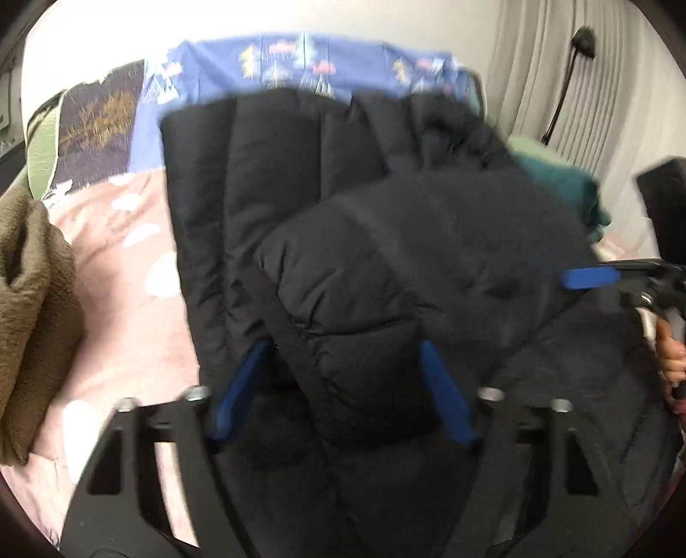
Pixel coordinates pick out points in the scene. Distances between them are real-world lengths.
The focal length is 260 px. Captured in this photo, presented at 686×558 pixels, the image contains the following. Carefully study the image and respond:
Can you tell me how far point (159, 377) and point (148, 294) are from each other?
0.105 metres

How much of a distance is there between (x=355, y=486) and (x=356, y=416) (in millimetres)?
37

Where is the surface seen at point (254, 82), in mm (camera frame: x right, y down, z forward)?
(-303, -661, 696)

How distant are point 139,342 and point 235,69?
3.053 ft

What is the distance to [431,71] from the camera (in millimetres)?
839

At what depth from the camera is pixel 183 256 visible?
12.9cm

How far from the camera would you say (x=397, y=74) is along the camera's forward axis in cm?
82.3

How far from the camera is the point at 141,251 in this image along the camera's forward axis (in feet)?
0.963

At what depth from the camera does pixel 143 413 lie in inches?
2.14

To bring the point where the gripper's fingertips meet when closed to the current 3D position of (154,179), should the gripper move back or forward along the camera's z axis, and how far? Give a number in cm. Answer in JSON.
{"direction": "forward", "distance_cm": 37.7}

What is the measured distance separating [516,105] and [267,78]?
4.258 ft

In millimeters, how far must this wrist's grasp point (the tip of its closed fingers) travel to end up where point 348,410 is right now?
35

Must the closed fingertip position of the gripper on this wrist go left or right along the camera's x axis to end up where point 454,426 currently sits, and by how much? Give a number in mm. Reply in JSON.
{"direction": "right", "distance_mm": 32}

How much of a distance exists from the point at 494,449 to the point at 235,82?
102.5 cm

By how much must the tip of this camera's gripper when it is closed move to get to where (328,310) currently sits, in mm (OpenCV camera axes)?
(-5, -21, -30)

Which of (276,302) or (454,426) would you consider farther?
(276,302)

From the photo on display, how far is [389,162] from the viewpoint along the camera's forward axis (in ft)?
0.601

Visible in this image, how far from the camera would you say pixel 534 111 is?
921mm

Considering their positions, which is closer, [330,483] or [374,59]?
[330,483]

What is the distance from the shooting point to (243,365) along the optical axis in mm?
84

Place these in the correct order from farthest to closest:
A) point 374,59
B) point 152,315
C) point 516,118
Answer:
point 516,118 → point 374,59 → point 152,315

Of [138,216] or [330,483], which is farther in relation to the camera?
[138,216]

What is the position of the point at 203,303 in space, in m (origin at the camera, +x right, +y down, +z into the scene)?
(-0.076, 0.016, 0.130)

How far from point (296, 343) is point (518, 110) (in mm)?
1643

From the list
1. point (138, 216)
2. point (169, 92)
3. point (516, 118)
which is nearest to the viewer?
point (138, 216)

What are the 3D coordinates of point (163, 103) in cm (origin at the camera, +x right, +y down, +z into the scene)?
(-60.6, -57.8, 59.7)

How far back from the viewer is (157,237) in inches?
12.97
